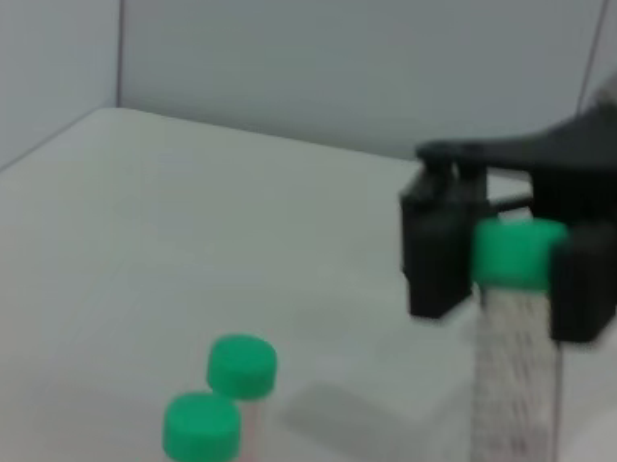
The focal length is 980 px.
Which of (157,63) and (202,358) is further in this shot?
(157,63)

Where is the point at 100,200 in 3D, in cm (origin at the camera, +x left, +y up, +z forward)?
(14.1, 2.1, 65.9)

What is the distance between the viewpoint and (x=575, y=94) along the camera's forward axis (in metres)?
0.788

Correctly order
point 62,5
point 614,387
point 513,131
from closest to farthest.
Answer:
point 614,387 < point 62,5 < point 513,131

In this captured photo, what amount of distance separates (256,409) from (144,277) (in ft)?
0.953

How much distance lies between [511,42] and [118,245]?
36.4 centimetres

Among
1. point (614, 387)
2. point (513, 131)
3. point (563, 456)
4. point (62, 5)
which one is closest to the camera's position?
point (563, 456)

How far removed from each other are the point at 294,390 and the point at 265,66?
0.400 meters

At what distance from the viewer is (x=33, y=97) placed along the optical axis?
2.275ft

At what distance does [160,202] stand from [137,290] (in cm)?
12.8

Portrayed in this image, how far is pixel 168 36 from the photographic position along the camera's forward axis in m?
0.823

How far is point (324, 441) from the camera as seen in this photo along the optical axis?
17.74 inches

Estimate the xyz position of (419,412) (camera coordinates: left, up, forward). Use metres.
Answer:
(-0.054, -0.089, 0.484)

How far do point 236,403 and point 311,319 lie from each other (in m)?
0.269

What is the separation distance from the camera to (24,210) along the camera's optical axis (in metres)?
0.628

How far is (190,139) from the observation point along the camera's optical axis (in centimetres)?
79.4

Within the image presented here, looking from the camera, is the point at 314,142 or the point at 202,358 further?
the point at 314,142

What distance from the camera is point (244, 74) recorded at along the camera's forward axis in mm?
826

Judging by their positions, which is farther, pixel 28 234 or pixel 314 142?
pixel 314 142

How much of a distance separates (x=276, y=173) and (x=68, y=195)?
0.168 metres

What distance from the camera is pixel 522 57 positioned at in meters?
0.783

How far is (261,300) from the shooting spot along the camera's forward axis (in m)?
0.563

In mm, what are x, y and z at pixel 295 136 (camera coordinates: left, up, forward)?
(11, 82, 840)
